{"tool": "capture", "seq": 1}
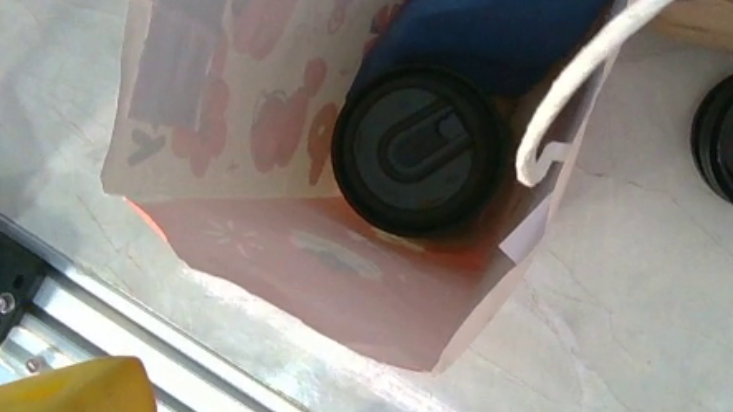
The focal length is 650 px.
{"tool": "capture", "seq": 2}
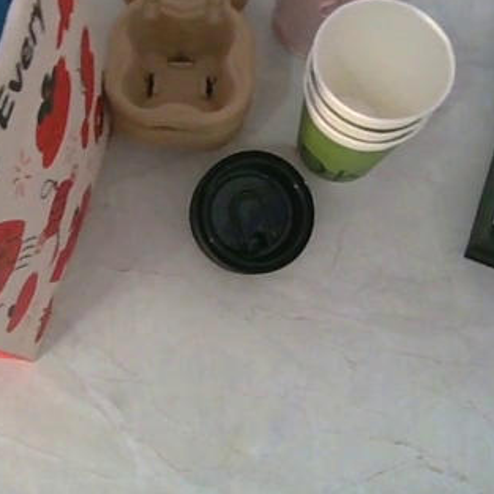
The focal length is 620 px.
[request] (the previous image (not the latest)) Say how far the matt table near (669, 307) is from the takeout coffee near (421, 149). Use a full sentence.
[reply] As the crow flies, the matt table near (669, 307) to the takeout coffee near (421, 149) is 210 millimetres.
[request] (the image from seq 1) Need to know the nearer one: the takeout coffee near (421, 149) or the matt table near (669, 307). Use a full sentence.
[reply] Between the takeout coffee near (421, 149) and the matt table near (669, 307), the one that comes first in depth is the takeout coffee.
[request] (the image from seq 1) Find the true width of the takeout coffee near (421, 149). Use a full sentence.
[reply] The estimated width of the takeout coffee near (421, 149) is 86 millimetres.
